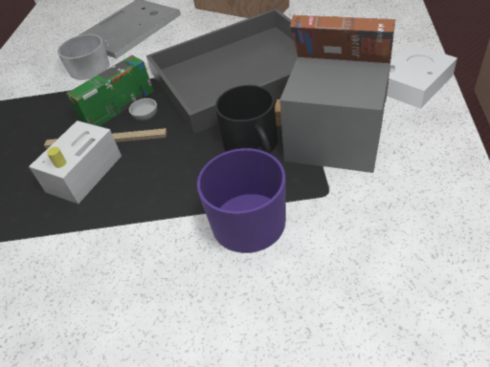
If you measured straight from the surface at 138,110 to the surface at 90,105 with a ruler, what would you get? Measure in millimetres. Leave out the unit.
86

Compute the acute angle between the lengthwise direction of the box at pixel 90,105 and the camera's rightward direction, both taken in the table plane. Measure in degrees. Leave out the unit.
46

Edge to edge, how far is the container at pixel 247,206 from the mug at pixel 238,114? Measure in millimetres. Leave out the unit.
43

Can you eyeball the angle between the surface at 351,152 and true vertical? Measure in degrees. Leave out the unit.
0

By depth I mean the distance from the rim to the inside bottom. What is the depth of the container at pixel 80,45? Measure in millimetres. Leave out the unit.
49

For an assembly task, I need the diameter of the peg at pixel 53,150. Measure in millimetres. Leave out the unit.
19

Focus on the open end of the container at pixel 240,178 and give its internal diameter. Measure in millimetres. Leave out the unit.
105

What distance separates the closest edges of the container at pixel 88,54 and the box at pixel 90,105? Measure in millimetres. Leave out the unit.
104

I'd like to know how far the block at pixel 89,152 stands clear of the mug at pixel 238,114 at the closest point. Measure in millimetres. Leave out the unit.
173

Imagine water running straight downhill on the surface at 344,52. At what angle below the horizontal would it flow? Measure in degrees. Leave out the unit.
62

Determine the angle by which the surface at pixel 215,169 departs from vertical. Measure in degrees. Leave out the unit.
2

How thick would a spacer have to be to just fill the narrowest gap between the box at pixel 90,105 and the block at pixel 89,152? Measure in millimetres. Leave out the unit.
42

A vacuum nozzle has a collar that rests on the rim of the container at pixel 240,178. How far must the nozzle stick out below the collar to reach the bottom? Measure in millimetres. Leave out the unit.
86

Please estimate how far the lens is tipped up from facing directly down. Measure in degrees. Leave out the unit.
43

